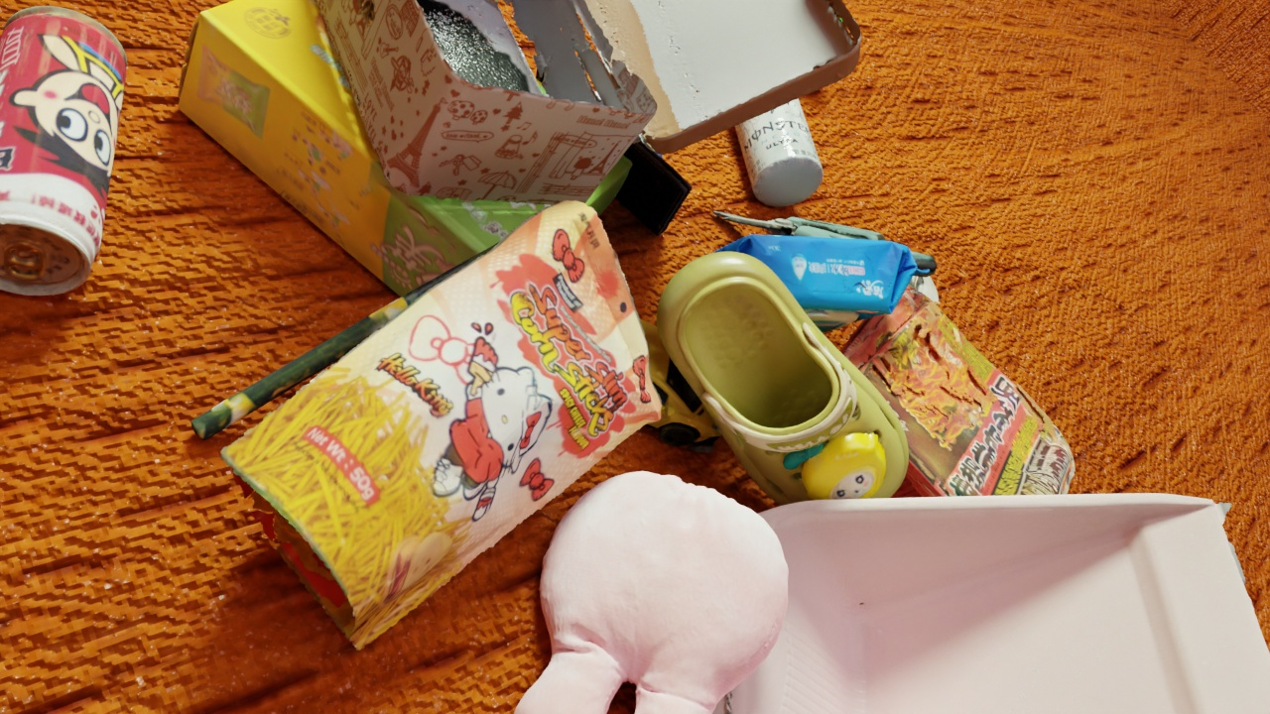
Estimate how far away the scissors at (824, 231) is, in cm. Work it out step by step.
Edges: (716, 211), (934, 272)
Actual span across the line of sight ≈ 17.1 cm
Apparent span = √((934 - 716)² + (272 - 211)²) = 226 px
Focal length ≈ 910 px
Distance = focal length · actual span / apparent span = 910 · 17.1 / 226 = 68.9 cm
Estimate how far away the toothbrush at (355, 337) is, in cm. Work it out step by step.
Edges: (192, 428), (492, 248)
Actual span across the line of sight ≈ 16.6 cm
Apparent span = √((492 - 192)² + (428 - 248)²) = 350 px
Distance = focal length · actual span / apparent span = 910 · 16.6 / 350 = 43.2 cm
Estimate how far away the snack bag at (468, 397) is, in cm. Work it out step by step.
Edges: (281, 555), (627, 283)
Actual span across the line of sight ≈ 20.2 cm
Apparent span = √((627 - 281)² + (555 - 283)²) = 440 px
Distance = focal length · actual span / apparent span = 910 · 20.2 / 440 = 41.8 cm
